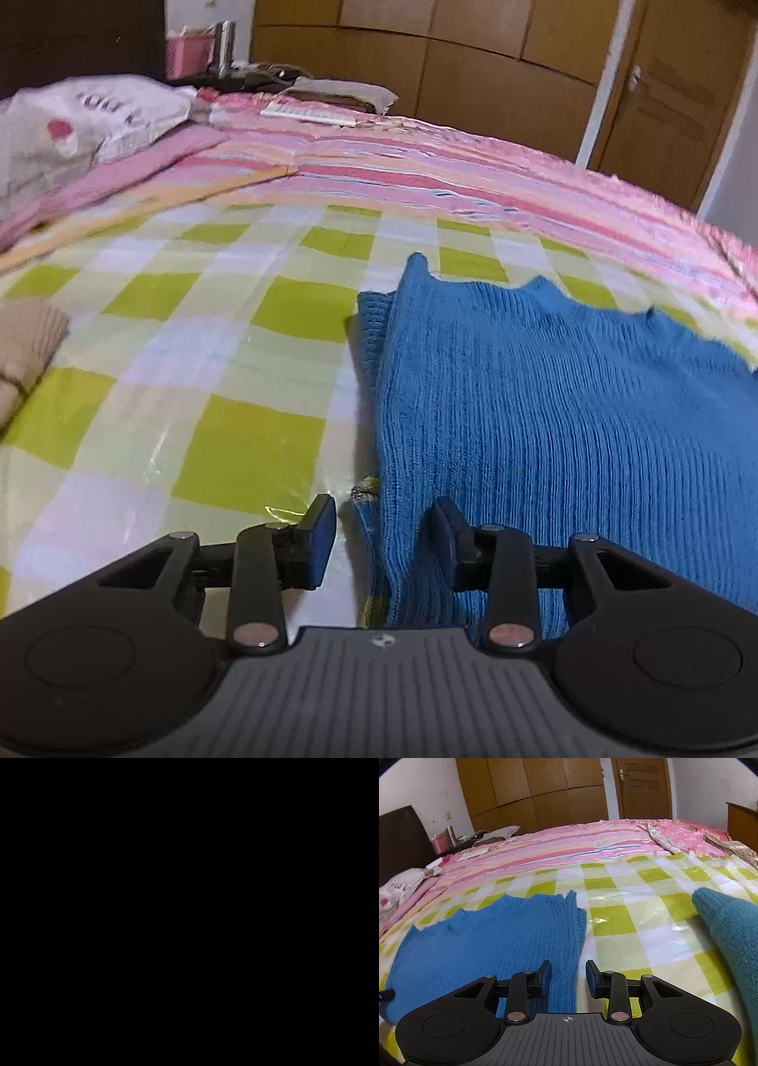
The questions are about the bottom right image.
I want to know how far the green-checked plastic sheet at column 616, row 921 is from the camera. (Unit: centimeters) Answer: 23.0 cm
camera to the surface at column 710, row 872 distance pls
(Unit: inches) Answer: 11.3 in
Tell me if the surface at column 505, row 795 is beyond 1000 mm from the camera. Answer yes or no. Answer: yes
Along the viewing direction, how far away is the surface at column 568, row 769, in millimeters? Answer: 1389 mm
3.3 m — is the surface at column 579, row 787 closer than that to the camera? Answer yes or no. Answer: yes
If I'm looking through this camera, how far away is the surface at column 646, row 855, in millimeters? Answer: 394 mm
